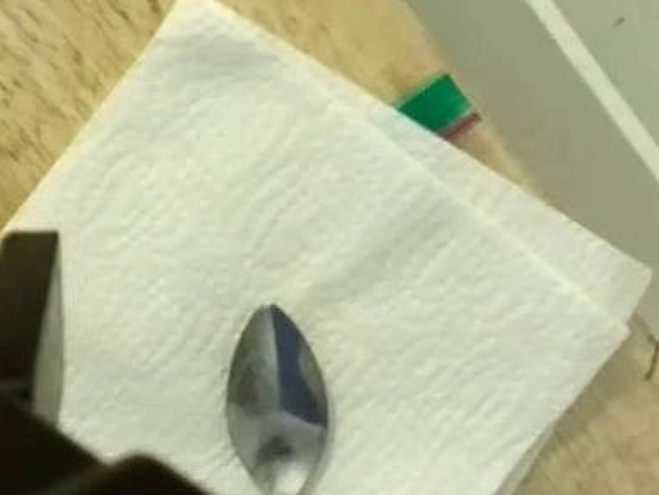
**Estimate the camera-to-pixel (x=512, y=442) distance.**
0.336 m

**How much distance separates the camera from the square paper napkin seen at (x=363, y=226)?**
0.325 m

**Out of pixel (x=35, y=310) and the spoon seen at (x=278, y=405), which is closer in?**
Pixel (x=35, y=310)

